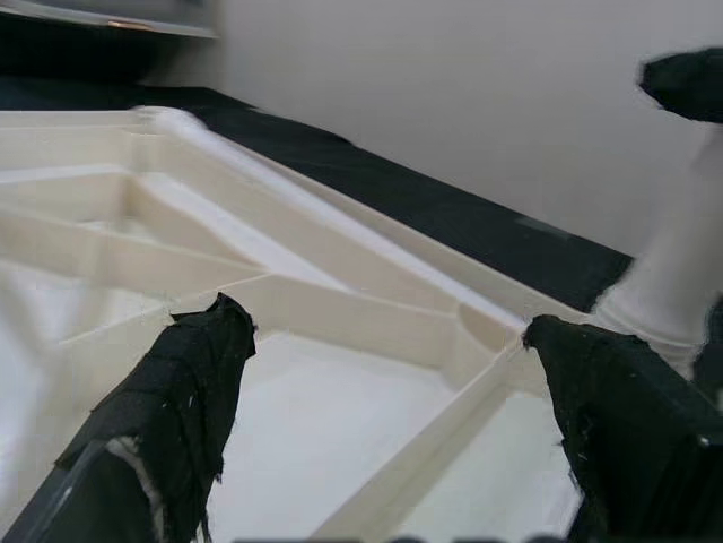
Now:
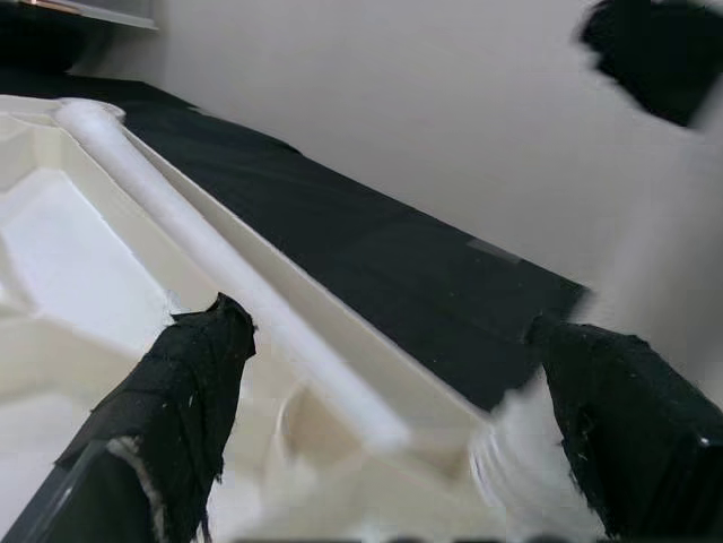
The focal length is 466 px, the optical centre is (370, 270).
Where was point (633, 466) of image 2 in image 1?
on the gripper
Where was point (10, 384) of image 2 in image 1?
hidden
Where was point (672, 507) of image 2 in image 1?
on the gripper
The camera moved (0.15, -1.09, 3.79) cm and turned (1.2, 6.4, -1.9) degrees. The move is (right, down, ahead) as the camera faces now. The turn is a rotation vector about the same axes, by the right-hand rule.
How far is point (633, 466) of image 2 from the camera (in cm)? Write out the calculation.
Match in image 1: it moves with the camera, so can't triangulate
Depth by eye: about 7.0 cm
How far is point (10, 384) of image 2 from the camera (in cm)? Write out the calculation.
Match in image 1: hidden, so can't triangulate
Depth by eye: about 16.8 cm
